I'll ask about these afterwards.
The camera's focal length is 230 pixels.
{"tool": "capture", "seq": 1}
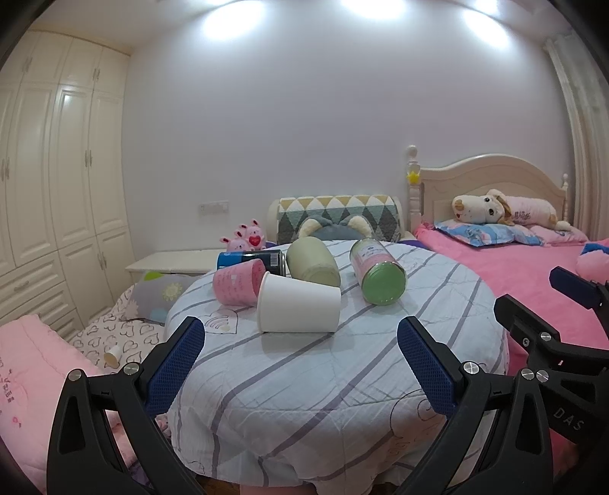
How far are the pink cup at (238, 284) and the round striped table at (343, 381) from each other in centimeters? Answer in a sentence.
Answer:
Going straight from the pink cup at (238, 284) to the round striped table at (343, 381) covers 18.9 cm.
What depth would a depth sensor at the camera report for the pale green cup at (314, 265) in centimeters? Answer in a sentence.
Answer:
The pale green cup at (314, 265) lies at roughly 33.2 cm from the camera.
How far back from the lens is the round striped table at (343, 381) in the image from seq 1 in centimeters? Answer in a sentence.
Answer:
The range from the camera to the round striped table at (343, 381) in the image from seq 1 is 18.7 cm.
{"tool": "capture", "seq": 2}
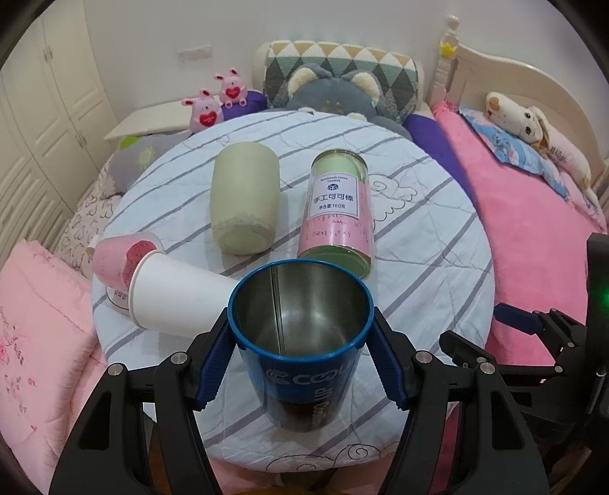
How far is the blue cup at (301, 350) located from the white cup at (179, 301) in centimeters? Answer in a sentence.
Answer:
The blue cup at (301, 350) and the white cup at (179, 301) are 9.3 cm apart.
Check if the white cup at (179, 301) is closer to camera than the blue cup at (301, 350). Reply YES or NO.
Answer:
NO
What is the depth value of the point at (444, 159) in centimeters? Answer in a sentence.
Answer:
Relative to the camera, the point at (444, 159) sits at a depth of 58.9 cm.
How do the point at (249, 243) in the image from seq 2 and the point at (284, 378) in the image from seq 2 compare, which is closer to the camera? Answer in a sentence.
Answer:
When the point at (249, 243) in the image from seq 2 and the point at (284, 378) in the image from seq 2 are compared by distance to the camera, the closer is the point at (284, 378) in the image from seq 2.
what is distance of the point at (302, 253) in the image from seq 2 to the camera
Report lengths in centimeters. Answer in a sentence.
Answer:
Measured from the camera, the point at (302, 253) in the image from seq 2 is 18.8 cm away.
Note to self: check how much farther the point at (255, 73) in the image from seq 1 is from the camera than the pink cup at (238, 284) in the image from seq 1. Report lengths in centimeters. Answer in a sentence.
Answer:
With the pink cup at (238, 284) in the image from seq 1 set to zero depth, the point at (255, 73) in the image from seq 1 sits at 90.0 cm.
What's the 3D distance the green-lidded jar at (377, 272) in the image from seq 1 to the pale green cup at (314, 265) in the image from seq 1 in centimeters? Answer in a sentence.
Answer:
Between the green-lidded jar at (377, 272) in the image from seq 1 and the pale green cup at (314, 265) in the image from seq 1, the distance is 8.9 cm.
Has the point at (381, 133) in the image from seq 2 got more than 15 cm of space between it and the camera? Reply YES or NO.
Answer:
YES
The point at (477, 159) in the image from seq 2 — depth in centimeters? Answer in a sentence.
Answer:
From the lens, the point at (477, 159) in the image from seq 2 is about 61.1 cm away.
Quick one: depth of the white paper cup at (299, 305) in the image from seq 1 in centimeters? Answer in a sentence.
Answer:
Relative to the camera, the white paper cup at (299, 305) in the image from seq 1 sits at a depth of 24.1 cm.
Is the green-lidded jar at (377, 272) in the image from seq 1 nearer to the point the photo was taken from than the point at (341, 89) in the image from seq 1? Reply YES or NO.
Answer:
YES
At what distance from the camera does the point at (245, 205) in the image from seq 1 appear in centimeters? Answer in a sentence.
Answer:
The point at (245, 205) in the image from seq 1 lies at roughly 149.7 cm from the camera.
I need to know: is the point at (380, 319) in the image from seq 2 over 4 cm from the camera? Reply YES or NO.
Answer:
YES
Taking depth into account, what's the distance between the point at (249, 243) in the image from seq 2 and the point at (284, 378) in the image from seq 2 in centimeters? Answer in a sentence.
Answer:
distance from the point at (249, 243) in the image from seq 2 to the point at (284, 378) in the image from seq 2 is roughly 14.8 cm
